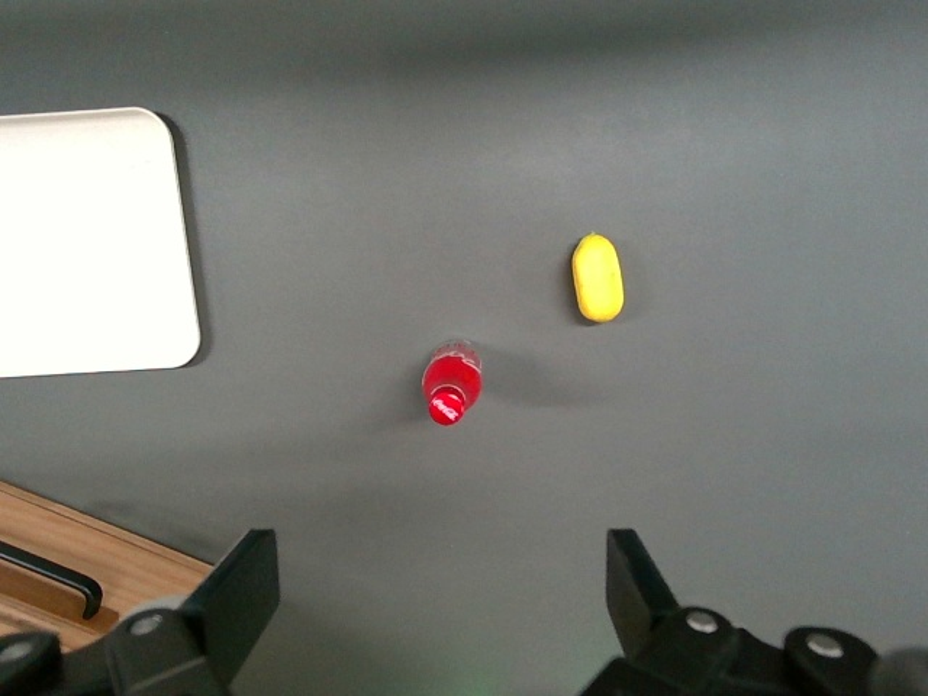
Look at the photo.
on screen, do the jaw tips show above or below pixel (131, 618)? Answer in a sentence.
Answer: The jaw tips appear above pixel (131, 618) in the picture.
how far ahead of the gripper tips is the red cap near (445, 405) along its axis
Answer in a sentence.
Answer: The remaining forward travel before the fingers are even with the red cap near (445, 405) is 29.7 centimetres.
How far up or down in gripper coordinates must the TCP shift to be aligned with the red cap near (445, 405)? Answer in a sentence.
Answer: The up/down move of the end effector in its own frame that lines it up with the red cap near (445, 405) is 3.1 centimetres down.
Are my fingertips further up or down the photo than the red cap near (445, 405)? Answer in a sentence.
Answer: The fingertips are further down in the photo.
